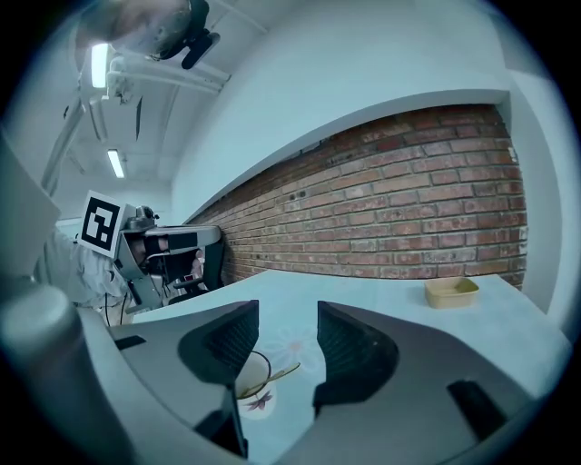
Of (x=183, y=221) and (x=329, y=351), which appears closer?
(x=329, y=351)

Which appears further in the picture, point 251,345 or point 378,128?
point 378,128

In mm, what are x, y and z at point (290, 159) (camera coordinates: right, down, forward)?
(5, -431, 741)

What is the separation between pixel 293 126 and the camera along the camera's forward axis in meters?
0.546

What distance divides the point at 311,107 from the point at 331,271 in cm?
77.2

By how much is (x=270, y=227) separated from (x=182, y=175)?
243.3 cm

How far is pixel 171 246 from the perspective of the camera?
0.139m

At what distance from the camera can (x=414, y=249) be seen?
1.371ft

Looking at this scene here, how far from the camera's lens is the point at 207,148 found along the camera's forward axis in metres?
1.214

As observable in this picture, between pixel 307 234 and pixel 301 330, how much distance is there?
48.1 centimetres

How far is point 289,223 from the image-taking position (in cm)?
79.5

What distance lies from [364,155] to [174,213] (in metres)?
3.726

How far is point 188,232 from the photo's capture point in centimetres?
15.5

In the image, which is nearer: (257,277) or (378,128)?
(378,128)

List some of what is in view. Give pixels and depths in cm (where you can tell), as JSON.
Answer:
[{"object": "cup", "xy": [252, 382]}, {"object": "brick wall", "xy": [409, 210], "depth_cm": 41.9}, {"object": "shallow yellow tray", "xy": [452, 291]}]

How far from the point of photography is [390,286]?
1.413ft

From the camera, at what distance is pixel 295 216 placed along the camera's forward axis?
762 millimetres

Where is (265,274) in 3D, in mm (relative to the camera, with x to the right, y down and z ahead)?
(-147, 257, 823)
